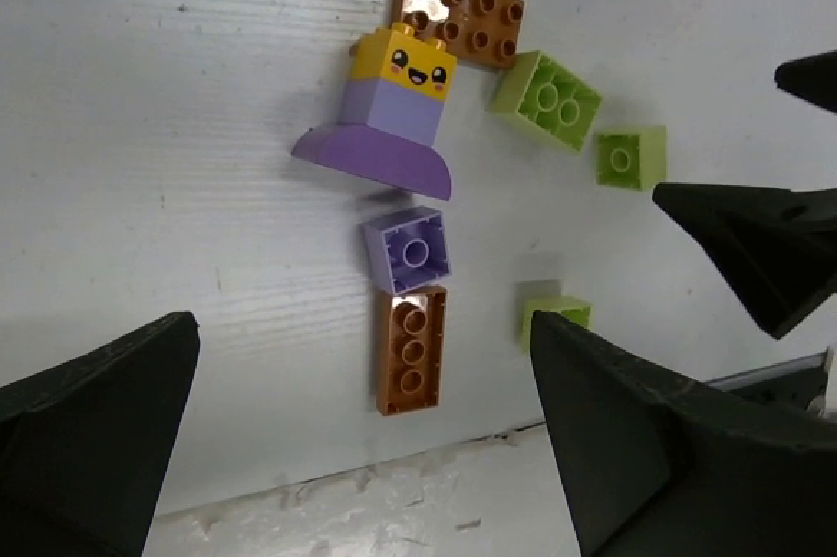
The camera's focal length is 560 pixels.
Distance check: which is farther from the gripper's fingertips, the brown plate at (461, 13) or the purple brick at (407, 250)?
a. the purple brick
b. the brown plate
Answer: b
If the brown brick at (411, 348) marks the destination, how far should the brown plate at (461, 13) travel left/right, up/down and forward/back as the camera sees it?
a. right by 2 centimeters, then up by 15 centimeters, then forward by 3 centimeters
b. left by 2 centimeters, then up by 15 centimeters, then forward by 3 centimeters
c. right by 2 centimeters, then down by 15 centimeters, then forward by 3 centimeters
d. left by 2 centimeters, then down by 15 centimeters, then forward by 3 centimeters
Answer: d
